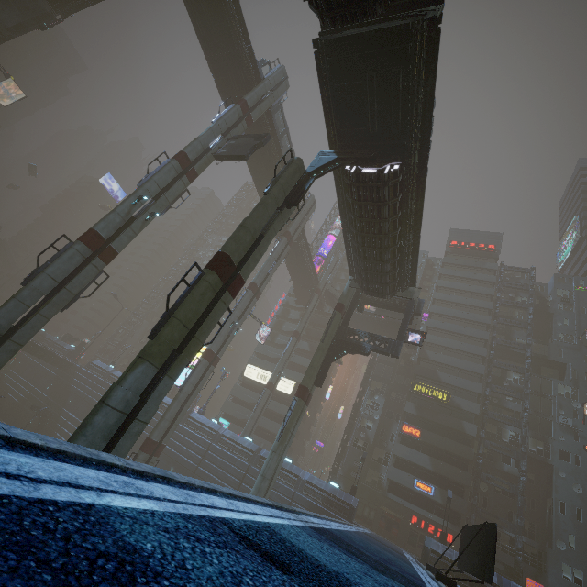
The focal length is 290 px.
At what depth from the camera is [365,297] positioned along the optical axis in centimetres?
3284

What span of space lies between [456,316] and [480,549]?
41.2 m

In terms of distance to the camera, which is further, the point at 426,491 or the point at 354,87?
the point at 426,491

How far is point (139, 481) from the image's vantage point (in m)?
2.91

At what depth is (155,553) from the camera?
1.63 meters

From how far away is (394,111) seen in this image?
48.8 feet

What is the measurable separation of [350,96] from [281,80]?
65.6 feet

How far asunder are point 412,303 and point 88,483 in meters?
29.5

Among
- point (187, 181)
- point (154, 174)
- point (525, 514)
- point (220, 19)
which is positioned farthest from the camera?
point (525, 514)

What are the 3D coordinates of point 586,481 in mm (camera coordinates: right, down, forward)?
(35133, 22487, 35188)

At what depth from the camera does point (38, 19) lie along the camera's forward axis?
111ft

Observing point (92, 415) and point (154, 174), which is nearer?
point (92, 415)

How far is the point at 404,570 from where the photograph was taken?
8719 millimetres

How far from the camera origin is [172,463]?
36.4 metres

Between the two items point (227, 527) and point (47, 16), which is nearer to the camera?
point (227, 527)

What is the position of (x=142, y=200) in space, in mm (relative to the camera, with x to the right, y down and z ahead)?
(-10354, -6388, 20141)

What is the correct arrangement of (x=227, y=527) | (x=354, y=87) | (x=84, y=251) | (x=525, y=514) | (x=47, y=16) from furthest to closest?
(x=525, y=514) > (x=47, y=16) > (x=84, y=251) > (x=354, y=87) > (x=227, y=527)

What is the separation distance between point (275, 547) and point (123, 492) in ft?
6.20

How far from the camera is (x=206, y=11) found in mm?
26078

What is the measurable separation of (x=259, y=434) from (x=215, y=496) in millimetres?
48936

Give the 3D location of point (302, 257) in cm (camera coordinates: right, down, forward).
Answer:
(143, -594, 4809)

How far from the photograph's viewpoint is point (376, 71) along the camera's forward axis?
1389 cm

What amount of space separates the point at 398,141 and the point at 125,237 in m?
17.9
